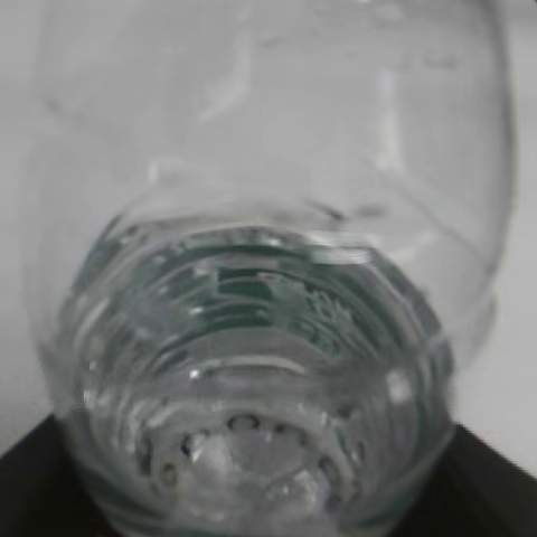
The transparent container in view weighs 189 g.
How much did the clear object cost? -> Can't tell from the photo
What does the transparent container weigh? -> The transparent container weighs 189 g.
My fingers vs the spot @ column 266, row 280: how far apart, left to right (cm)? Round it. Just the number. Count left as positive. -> -1
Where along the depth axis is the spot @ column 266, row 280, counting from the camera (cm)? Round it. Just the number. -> 21
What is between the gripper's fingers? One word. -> Glass
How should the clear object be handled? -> Gently, keeping it upright
